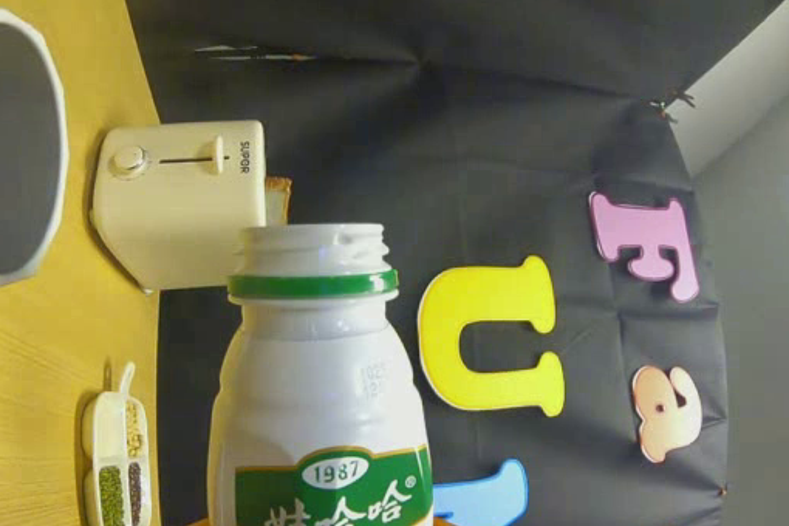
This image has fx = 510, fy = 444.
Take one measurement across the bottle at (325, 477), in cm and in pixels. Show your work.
Physical size ≈ 5.0 cm
Opposite edges: (209, 482), (429, 474)
Size in the image = √((429 - 209)² + (482 - 474)²) = 220 px
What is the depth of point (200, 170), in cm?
51.9
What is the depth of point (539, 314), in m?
1.026
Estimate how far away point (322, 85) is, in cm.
109.0
